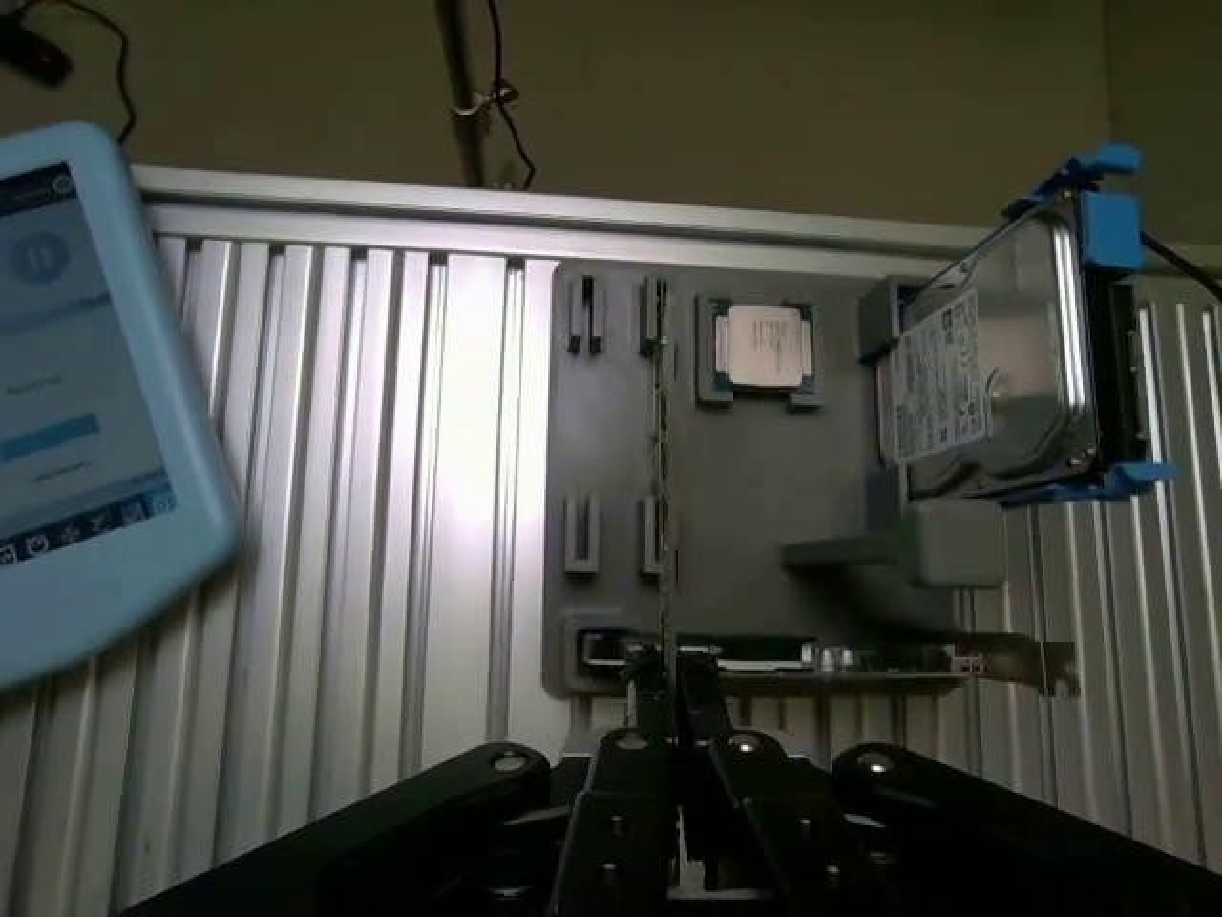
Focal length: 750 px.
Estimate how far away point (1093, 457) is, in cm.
24.1
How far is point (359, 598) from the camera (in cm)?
35.2
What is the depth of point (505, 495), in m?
0.368
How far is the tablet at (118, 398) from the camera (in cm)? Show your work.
Real size ≈ 21.3 cm
Edges: (118, 149), (118, 637)
Apparent size = 637 − 149 = 488 px
Distance = focal length × real size / apparent size = 750 × 21.3 / 488 = 32.7 cm
